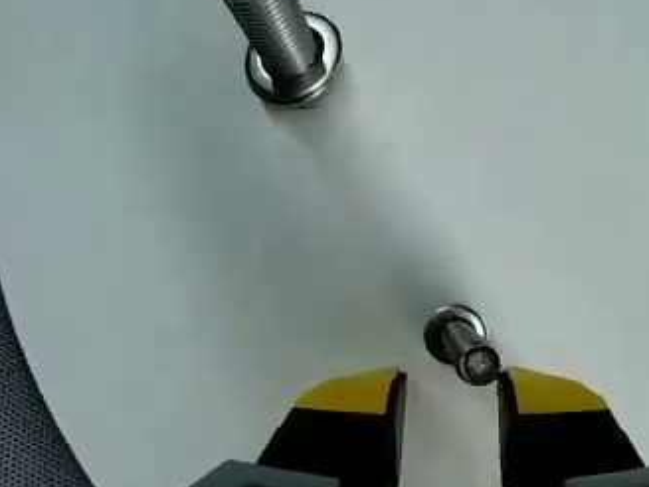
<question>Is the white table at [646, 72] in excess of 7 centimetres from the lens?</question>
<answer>Yep.</answer>
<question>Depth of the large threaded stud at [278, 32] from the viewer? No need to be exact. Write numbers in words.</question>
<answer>Eleven centimetres.</answer>
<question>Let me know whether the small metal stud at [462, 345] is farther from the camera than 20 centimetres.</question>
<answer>Nope.</answer>
